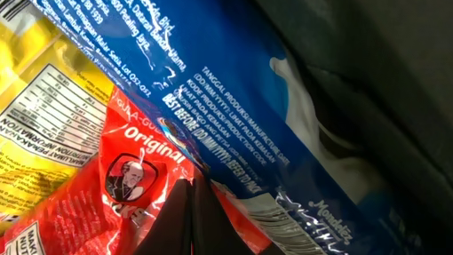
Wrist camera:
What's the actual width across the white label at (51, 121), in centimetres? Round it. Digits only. 4
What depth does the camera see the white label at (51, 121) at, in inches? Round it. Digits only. 4
